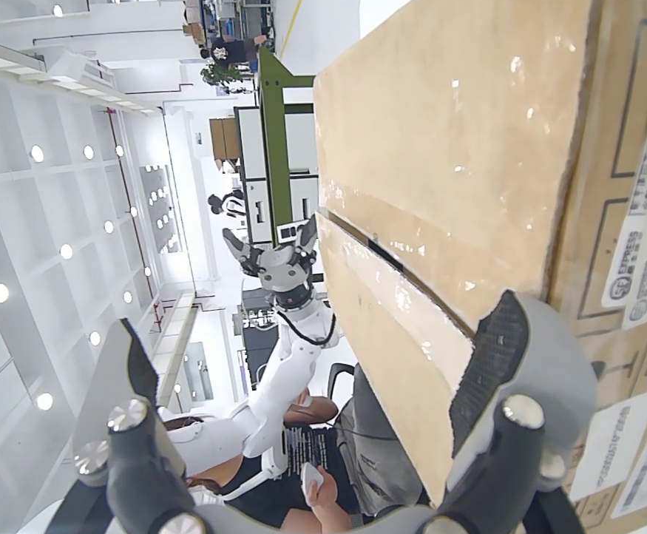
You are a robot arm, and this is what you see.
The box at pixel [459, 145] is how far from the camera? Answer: about 12.4 cm
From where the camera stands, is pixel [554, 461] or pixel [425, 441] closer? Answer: pixel [554, 461]
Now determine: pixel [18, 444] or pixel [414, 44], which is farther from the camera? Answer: pixel [18, 444]
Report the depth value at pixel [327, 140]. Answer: about 31.8 cm
